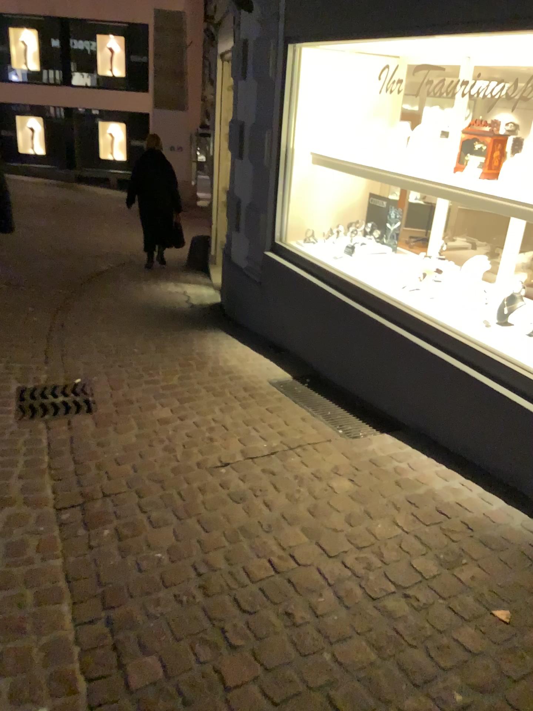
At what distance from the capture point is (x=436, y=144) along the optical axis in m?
3.41

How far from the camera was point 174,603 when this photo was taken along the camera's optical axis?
69.3 inches

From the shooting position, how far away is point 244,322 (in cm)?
466

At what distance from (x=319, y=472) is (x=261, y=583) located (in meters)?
0.72

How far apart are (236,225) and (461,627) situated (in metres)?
3.64

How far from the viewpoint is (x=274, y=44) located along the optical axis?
3742 millimetres

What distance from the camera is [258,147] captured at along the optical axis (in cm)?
421

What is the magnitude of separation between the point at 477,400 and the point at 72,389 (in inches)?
83.9

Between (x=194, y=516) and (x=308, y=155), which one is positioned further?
(x=308, y=155)

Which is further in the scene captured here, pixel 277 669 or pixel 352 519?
pixel 352 519

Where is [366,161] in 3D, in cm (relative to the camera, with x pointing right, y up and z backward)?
(61, 112, -358)

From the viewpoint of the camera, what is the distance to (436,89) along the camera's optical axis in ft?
8.78

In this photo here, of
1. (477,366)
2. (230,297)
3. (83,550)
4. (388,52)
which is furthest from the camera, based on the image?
(230,297)

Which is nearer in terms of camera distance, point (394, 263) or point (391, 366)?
point (391, 366)

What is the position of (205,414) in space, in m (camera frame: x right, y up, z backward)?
(-0.31, -0.34, -3.05)

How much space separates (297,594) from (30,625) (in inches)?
30.1

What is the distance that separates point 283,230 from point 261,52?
118cm

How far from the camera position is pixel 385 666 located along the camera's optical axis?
1536 millimetres

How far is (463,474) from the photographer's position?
254 centimetres

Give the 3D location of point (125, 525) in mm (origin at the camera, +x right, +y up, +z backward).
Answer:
(-502, -633, -2127)

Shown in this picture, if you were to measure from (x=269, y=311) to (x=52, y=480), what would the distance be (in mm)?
2181

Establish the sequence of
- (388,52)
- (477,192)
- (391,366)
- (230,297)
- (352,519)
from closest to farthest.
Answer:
(352,519) → (477,192) → (391,366) → (388,52) → (230,297)

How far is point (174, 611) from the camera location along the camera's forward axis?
1.73 metres
